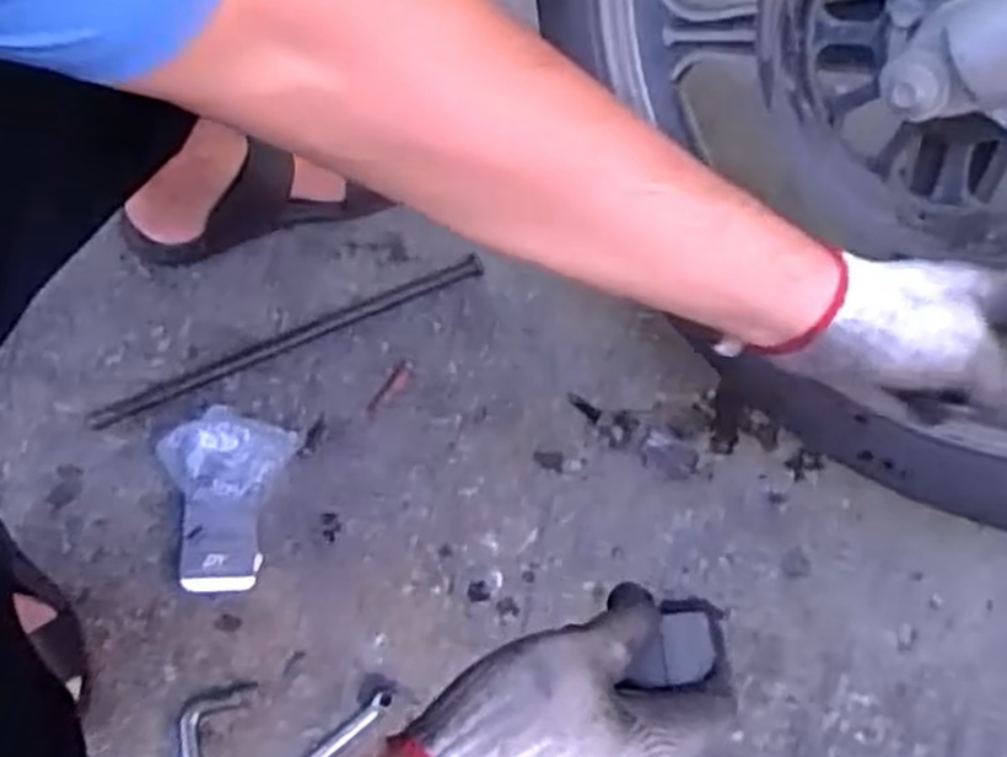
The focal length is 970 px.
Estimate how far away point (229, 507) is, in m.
0.698
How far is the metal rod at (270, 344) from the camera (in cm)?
80.2
